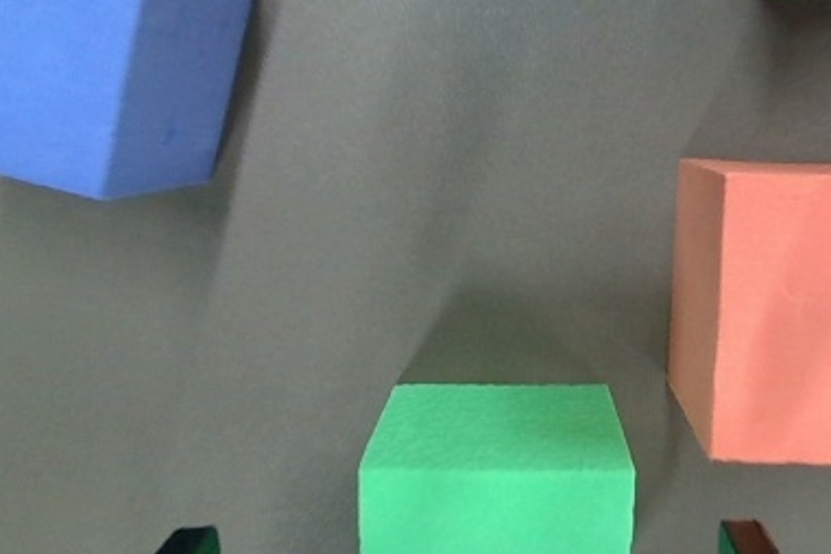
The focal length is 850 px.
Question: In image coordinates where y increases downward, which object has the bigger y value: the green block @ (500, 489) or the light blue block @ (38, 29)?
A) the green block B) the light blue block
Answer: A

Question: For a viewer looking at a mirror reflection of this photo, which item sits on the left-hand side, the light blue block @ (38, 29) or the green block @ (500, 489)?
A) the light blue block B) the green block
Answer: B

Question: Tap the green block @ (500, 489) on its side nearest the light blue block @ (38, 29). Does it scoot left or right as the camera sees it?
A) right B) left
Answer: A

